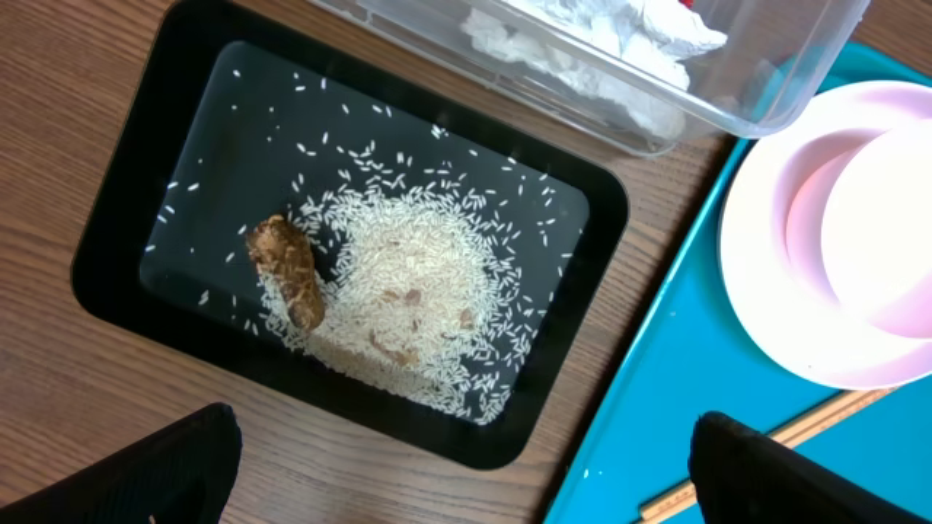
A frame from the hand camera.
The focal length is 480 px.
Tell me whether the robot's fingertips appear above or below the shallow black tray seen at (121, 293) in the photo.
Below

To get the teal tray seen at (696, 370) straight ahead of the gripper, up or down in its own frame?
Down

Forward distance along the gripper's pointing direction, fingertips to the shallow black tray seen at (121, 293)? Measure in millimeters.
171 mm

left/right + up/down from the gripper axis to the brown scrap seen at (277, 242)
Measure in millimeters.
Left 108 mm / down 36 mm

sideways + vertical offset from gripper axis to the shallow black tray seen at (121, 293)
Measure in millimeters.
Left 206 mm / down 67 mm

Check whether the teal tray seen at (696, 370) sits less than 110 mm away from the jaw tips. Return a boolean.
False

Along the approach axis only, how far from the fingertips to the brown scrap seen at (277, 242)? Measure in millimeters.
176 mm

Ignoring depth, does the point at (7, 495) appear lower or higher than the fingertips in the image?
Lower

